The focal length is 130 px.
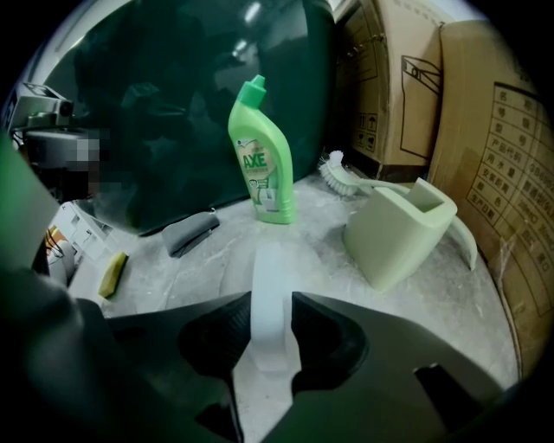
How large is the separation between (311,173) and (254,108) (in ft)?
0.946

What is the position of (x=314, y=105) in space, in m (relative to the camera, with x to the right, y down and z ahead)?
(0.081, -0.258, 0.222)

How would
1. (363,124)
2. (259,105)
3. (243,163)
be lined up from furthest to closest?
(363,124), (243,163), (259,105)

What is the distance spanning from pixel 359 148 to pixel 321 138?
0.382 ft

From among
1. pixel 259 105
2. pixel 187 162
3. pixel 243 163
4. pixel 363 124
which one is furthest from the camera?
pixel 363 124

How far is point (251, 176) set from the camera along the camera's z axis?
19.5 centimetres

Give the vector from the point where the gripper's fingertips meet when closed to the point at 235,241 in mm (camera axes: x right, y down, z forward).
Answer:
(-71, -21, 127)

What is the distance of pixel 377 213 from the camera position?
11.0cm

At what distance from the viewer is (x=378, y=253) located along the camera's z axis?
0.119 meters

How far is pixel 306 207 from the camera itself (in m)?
0.275

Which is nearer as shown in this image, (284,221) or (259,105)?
(259,105)

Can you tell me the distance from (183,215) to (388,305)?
1.458ft

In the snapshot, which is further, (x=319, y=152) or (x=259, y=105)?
(x=319, y=152)

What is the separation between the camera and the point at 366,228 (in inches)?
5.19

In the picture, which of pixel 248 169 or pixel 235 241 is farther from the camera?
pixel 235 241

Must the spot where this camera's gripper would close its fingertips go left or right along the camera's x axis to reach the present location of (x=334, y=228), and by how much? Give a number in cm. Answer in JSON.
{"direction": "right", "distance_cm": 10.7}

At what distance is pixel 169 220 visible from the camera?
29.2 centimetres

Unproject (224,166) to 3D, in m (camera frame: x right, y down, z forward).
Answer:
(-0.113, -0.124, 0.256)

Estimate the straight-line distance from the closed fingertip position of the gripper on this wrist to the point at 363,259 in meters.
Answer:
0.124

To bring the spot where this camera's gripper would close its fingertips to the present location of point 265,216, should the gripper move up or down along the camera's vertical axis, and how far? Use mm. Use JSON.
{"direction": "up", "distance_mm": 67}

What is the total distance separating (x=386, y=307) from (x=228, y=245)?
263 millimetres

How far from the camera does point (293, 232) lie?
0.230 metres

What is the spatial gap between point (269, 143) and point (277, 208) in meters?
0.107

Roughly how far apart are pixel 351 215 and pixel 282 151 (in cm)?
17.4

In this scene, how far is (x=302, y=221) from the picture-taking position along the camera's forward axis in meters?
0.245

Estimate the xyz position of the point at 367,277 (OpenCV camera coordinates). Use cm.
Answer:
(11.7, 6.9, 14.4)

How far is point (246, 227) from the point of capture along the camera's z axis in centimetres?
25.6
